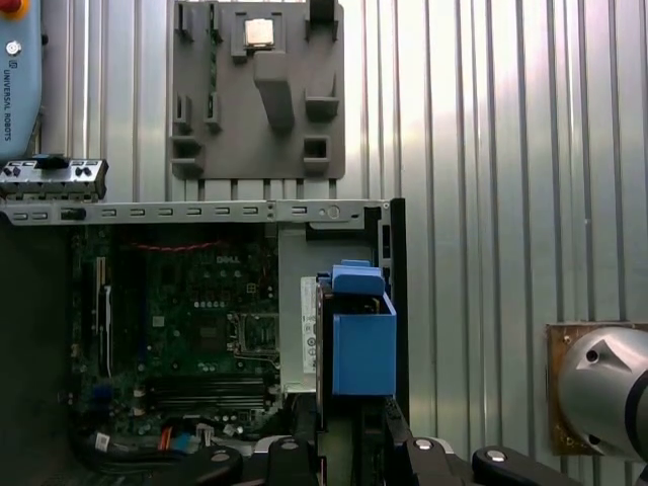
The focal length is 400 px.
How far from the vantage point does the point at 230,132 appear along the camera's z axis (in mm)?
478

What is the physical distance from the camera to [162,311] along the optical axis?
0.46m

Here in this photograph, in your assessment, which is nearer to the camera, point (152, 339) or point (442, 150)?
point (152, 339)

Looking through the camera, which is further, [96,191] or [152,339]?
[152,339]

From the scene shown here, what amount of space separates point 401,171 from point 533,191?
0.542ft

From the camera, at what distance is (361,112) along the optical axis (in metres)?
0.49

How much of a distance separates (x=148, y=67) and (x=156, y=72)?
12 mm

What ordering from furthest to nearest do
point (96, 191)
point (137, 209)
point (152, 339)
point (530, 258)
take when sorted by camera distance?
point (530, 258)
point (152, 339)
point (96, 191)
point (137, 209)

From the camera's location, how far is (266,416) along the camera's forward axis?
459 mm

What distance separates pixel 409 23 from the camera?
49.5 cm

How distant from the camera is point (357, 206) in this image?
0.31m

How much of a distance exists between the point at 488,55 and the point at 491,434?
0.47m

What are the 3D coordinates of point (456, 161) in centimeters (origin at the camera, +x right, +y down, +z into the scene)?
(16.2, -10.5, 49.0)

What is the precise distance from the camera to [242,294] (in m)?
0.46

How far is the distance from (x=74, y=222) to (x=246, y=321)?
0.695 feet

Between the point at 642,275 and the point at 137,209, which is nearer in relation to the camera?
the point at 137,209

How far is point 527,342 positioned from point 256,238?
0.35 m

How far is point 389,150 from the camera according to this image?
48.9 centimetres

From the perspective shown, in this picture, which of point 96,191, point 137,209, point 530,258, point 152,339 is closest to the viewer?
point 137,209

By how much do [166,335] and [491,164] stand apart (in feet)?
1.44

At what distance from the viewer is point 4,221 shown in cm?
35.5

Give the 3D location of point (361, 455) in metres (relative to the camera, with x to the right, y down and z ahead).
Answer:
(0.012, 0.066, 0.126)

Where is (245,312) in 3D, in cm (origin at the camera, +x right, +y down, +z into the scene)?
(-9.0, 7.4, 46.0)
